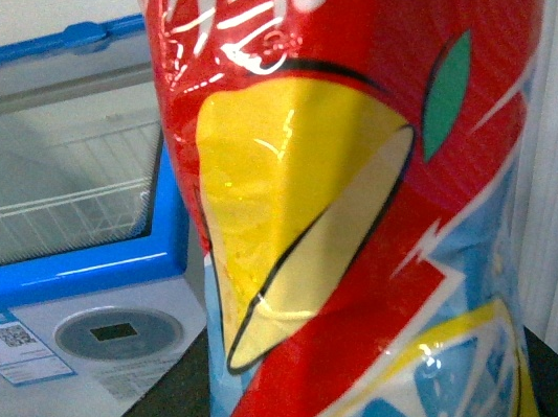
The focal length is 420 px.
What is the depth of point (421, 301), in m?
0.062
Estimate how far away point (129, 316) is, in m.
0.364
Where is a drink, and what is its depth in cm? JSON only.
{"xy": [351, 186], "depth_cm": 6.0}
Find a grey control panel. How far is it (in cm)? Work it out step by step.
Location: (115, 334)
Endpoints: (56, 333), (181, 333)
Span in pixels = 181 - 56 = 125 px
Real span ~ 10.8 cm
Distance = focal length * real span / span in pixels = 420 * 10.8 / 125 = 36.3 cm
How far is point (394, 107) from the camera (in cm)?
6.0
